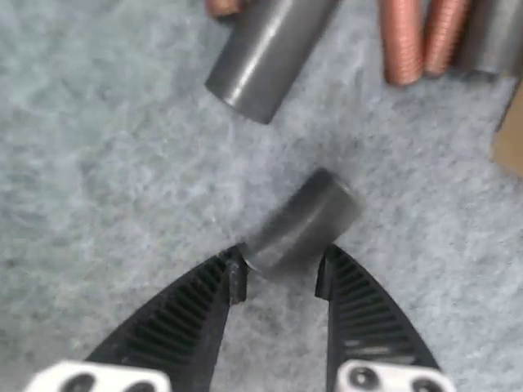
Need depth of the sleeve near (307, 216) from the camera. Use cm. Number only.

10.3

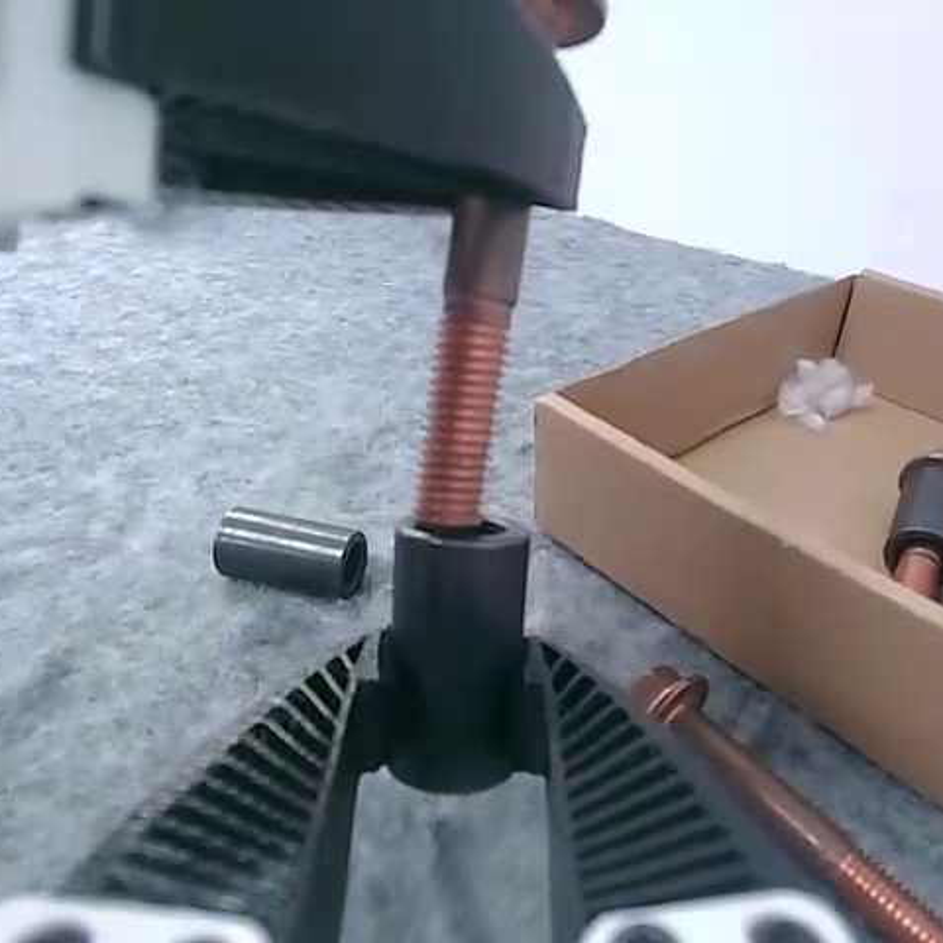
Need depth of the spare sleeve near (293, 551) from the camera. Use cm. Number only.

20.6

